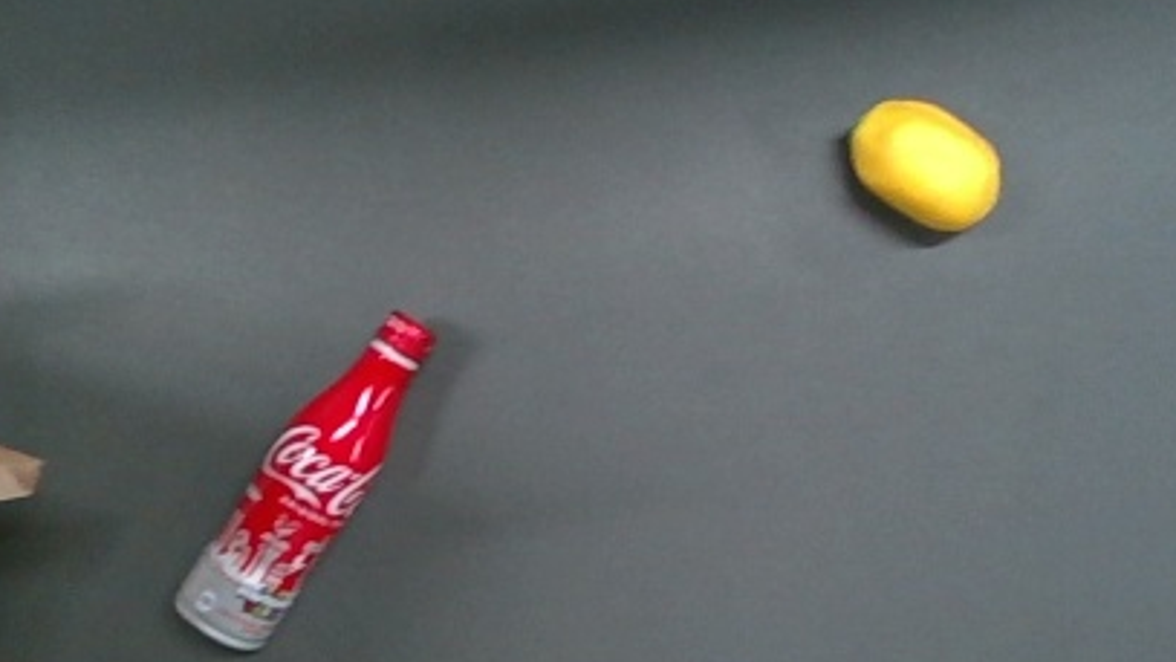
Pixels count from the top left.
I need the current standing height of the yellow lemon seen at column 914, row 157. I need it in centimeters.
4.8cm
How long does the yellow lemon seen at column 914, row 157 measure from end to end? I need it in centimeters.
7.6cm
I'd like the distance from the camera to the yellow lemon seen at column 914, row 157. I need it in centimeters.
55.6cm
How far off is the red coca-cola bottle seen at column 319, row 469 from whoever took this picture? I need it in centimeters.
56.1cm
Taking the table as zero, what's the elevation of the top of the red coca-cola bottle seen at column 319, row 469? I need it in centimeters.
4.3cm
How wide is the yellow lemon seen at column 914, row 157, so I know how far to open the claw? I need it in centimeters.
5.3cm
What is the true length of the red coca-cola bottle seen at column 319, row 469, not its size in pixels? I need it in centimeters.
19.2cm
